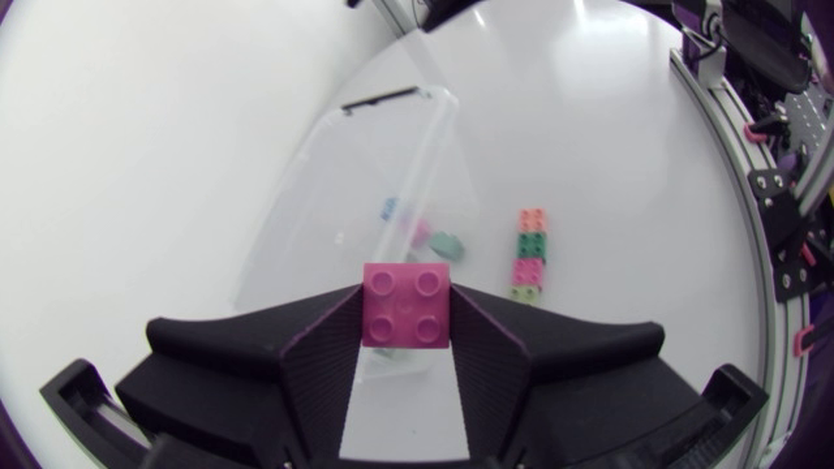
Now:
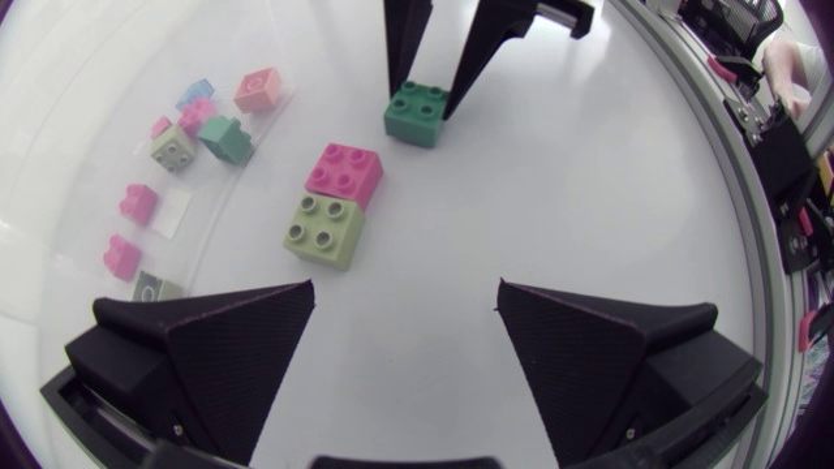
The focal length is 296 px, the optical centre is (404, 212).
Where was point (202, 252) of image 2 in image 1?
hidden
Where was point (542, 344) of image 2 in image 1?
on the gripper
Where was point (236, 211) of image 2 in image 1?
hidden
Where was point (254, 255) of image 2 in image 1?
hidden
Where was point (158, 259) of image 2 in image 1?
hidden
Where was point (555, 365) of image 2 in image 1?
on the gripper
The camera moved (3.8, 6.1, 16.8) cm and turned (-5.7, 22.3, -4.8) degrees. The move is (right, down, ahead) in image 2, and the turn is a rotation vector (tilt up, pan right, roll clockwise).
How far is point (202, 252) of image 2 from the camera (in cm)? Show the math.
Match in image 1: hidden, so can't triangulate
Depth by eye ≈ 16.6 cm
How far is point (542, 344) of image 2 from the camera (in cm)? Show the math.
Match in image 1: it moves with the camera, so can't triangulate
Depth by eye ≈ 7.1 cm
